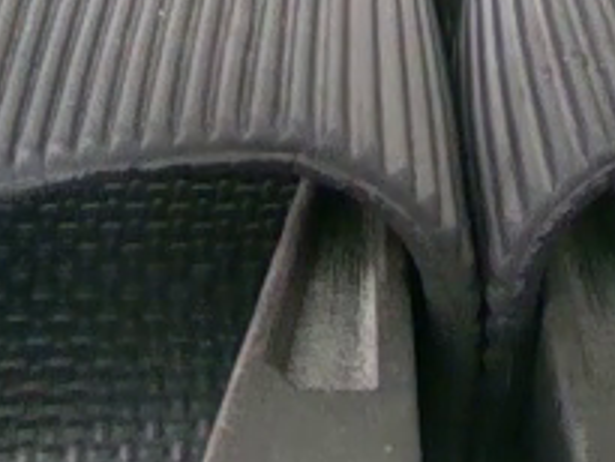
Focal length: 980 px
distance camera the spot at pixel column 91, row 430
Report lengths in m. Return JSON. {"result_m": 0.104}
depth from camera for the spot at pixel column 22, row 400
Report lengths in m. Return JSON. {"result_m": 0.107}
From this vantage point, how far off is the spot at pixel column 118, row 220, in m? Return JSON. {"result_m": 0.117}
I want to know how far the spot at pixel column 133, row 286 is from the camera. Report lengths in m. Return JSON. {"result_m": 0.113}
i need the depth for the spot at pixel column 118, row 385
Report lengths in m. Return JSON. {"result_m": 0.107}
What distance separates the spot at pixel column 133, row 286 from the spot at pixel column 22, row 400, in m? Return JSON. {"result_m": 0.017}
